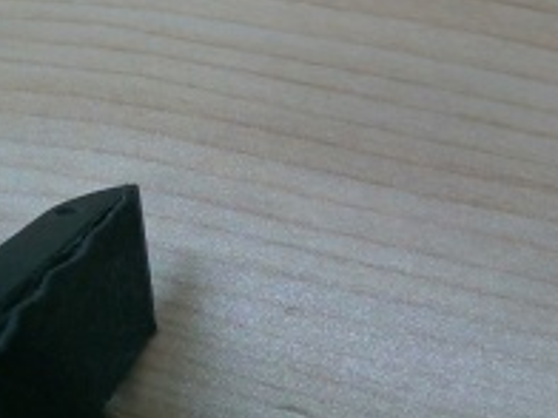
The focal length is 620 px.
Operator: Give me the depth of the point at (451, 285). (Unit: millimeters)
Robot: 95 millimeters
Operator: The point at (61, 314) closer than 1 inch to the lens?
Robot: Nope
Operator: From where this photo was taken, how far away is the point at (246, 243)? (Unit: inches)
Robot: 4.1 inches
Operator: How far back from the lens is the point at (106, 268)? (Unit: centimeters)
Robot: 8.0 centimeters
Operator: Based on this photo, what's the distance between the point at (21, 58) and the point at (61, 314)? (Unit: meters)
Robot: 0.073 meters
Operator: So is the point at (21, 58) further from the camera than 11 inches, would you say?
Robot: Nope
